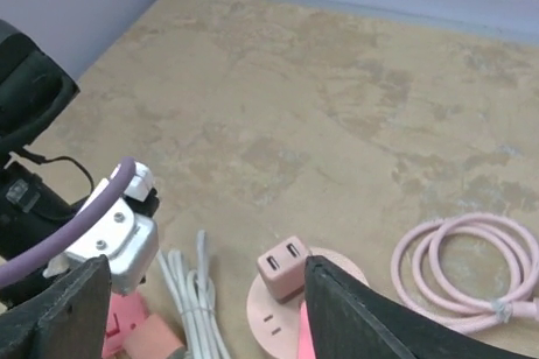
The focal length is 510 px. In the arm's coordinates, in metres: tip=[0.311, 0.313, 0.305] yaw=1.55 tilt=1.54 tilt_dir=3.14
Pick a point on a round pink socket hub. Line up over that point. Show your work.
Round pink socket hub: pixel (272, 317)
Going straight down, the gripper lands: below the picture
Offset right in the picture ≈ -0.034 m
Offset up in the picture ≈ 0.105 m
Picture right, in the arm's axes = (cos(yaw), sin(yaw)) = (cos(1.55), sin(1.55)) = (0.021, 1.000)
Picture up, in the arm's axes = (-sin(yaw), cos(yaw)) = (-1.000, 0.021)
Move = offset right × picture right + offset up × picture up = -0.034 × (0.021, 1.000) + 0.105 × (-1.000, 0.021) = (-0.106, -0.032) m
New position = tip + move = (0.311, 0.313) + (-0.106, -0.032) = (0.205, 0.281) m
Distance to move = √((-0.106)² + (-0.032)²) = 0.111 m
Already lined up (within 0.02 m)? 0.111 ≥ 0.02, so no
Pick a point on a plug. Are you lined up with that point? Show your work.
Plug: pixel (282, 261)
Going straight down, the gripper lands: below the picture
Offset right in the picture ≈ -0.014 m
Offset up in the picture ≈ 0.127 m
Picture right, in the arm's axes = (cos(yaw), sin(yaw)) = (cos(1.55), sin(1.55)) = (0.021, 1.000)
Picture up, in the arm's axes = (-sin(yaw), cos(yaw)) = (-1.000, 0.021)
Move = offset right × picture right + offset up × picture up = -0.014 × (0.021, 1.000) + 0.127 × (-1.000, 0.021) = (-0.127, -0.011) m
New position = tip + move = (0.311, 0.313) + (-0.127, -0.011) = (0.184, 0.302) m
Distance to move = √((-0.127)² + (-0.011)²) = 0.127 m
Lined up (within 0.02 m)? 0.127 ≥ 0.02, so no
